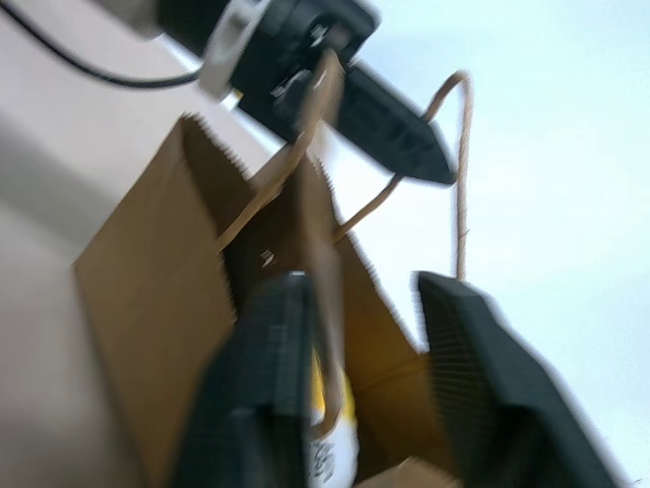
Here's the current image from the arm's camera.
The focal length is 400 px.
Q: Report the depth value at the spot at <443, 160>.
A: 0.165 metres
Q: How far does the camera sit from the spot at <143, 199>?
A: 0.157 metres
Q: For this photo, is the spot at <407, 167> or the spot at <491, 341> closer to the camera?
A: the spot at <491, 341>
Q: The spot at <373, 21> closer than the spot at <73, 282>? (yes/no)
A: yes
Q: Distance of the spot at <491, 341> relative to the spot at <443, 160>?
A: 0.113 metres
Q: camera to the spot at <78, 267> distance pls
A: 0.189 metres
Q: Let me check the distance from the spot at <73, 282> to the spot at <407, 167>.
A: 0.175 metres
